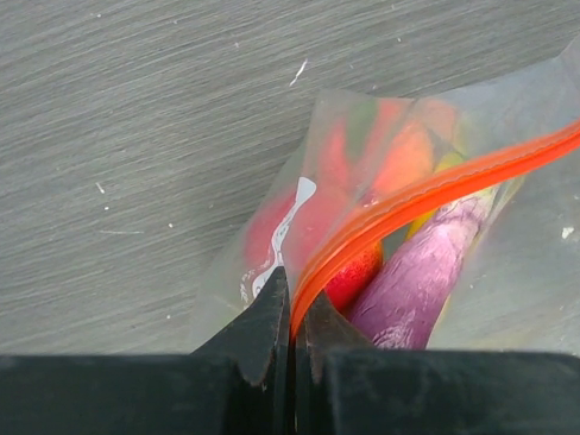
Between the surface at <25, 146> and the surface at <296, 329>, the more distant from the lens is the surface at <25, 146>.
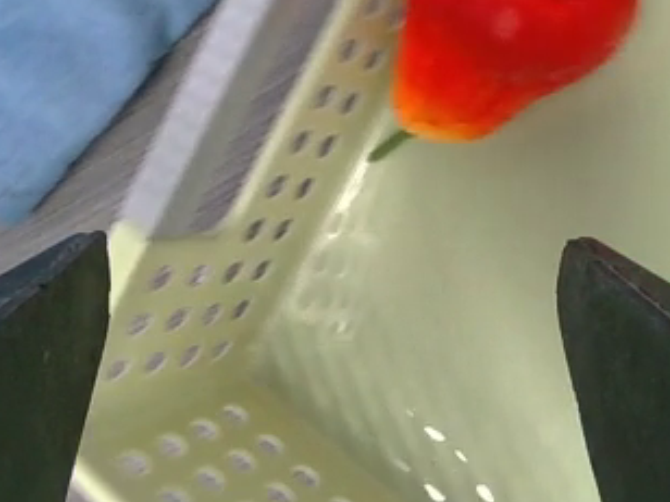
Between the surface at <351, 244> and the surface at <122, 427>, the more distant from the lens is the surface at <351, 244>.
